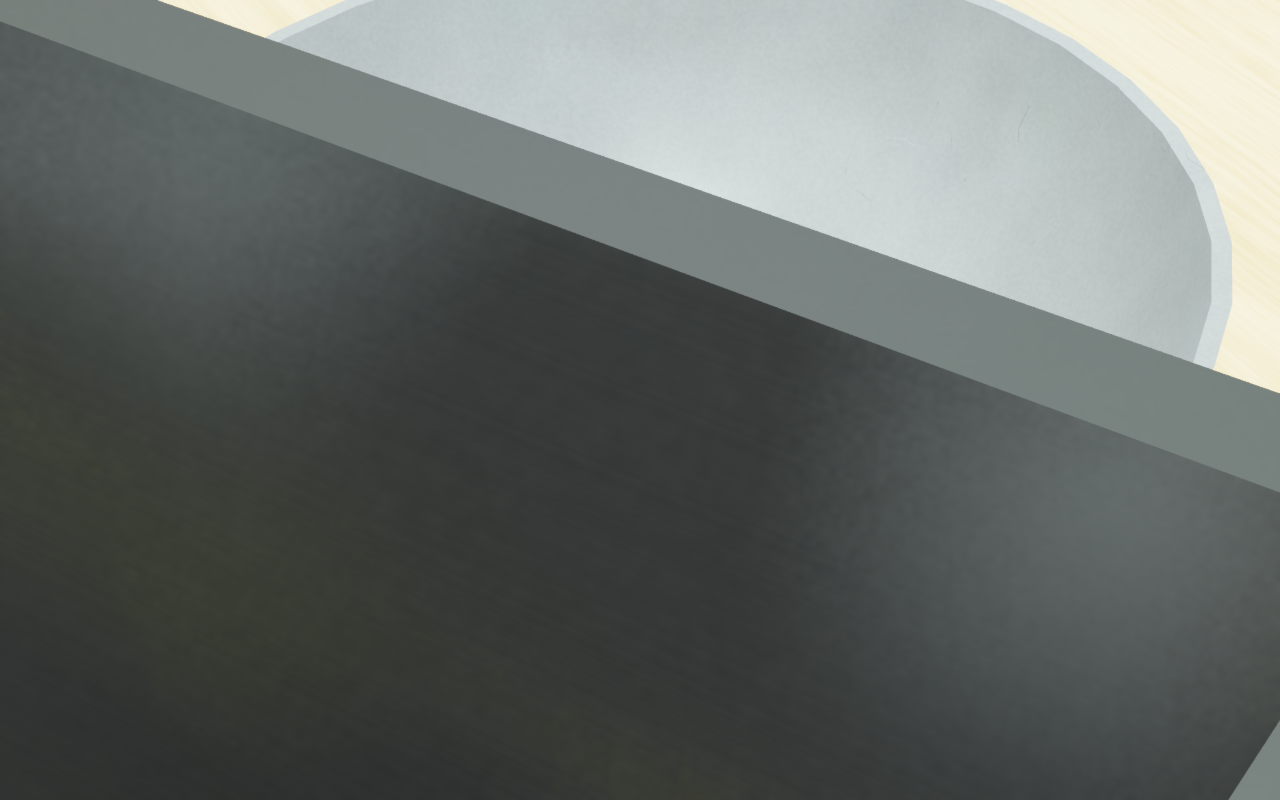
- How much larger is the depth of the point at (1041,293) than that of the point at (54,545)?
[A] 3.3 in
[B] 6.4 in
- [B] 6.4 in
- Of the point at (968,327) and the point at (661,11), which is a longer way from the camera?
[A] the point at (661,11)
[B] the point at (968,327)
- [A] the point at (661,11)
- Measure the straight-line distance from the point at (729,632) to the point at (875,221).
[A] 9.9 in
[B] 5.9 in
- [A] 9.9 in
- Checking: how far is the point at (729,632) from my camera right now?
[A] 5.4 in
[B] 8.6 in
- [B] 8.6 in
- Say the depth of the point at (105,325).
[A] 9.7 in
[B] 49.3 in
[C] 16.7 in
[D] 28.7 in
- [A] 9.7 in
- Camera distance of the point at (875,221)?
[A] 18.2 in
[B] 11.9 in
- [A] 18.2 in
